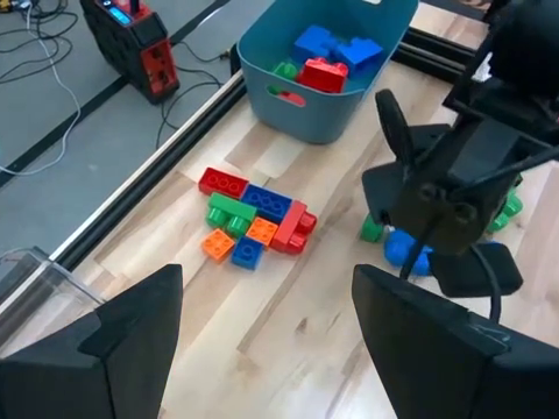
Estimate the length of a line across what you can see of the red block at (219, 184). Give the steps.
True size ≈ 6.3 cm
Edge pixels: (201, 178), (243, 193)
Size in the image = √((243 − 201)² + (193 − 178)²) = 45 px
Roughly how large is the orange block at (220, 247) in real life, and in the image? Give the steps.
True size ≈ 3.6 cm
Edge pixels: (207, 236), (229, 254)
Size in the image = √((229 − 207)² + (254 − 236)²) = 28 px
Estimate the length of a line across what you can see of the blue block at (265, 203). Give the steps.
True size ≈ 6.2 cm
Edge pixels: (244, 194), (286, 212)
Size in the image = √((286 − 244)² + (212 − 194)²) = 46 px
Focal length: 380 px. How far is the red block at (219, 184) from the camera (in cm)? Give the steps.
Distance = focal length × true size / size in the image = 380 × 6.3 / 45 = 53.2 cm
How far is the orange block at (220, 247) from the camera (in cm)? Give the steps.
Distance = focal length × true size / size in the image = 380 × 3.6 / 28 = 48.9 cm
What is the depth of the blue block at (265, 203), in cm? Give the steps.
Distance = focal length × true size / size in the image = 380 × 6.2 / 46 = 51.2 cm
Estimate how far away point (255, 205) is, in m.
0.50
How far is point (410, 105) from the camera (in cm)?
60.2
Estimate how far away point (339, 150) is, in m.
0.56
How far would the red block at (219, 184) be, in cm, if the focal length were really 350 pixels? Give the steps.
Distance = focal length × true size / size in the image = 350 × 6.3 / 45 = 49.0 cm
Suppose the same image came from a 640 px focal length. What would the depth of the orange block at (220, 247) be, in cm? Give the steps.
Distance = focal length × true size / size in the image = 640 × 3.6 / 28 = 82.3 cm
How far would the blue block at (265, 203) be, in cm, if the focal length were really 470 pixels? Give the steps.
Distance = focal length × true size / size in the image = 470 × 6.2 / 46 = 63.3 cm
